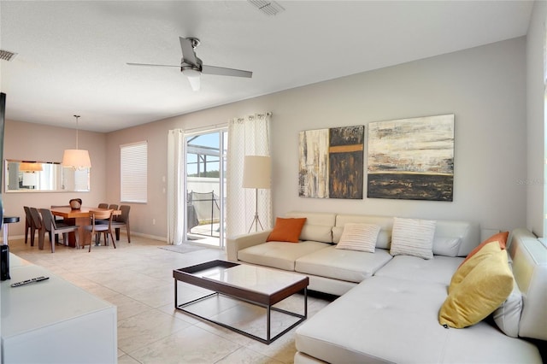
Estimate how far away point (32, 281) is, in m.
1.702
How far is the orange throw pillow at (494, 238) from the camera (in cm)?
245.6
